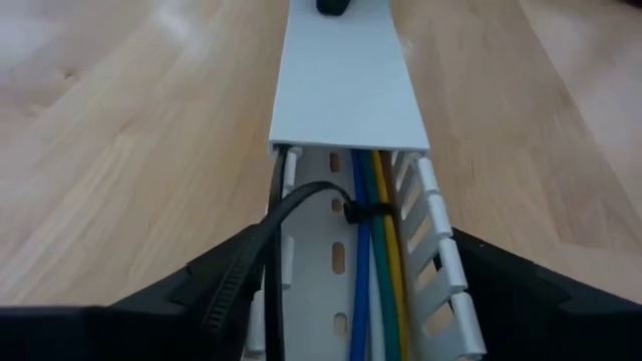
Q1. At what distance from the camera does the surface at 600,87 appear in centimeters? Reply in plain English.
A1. 22.1 cm.

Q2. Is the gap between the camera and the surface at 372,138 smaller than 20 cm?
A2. Yes.

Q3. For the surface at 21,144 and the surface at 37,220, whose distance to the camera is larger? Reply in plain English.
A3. The surface at 21,144 is the more distant one.

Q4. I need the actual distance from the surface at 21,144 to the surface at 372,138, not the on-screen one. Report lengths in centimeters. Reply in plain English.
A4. About 16.4 cm.

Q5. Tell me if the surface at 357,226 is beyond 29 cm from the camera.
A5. No.

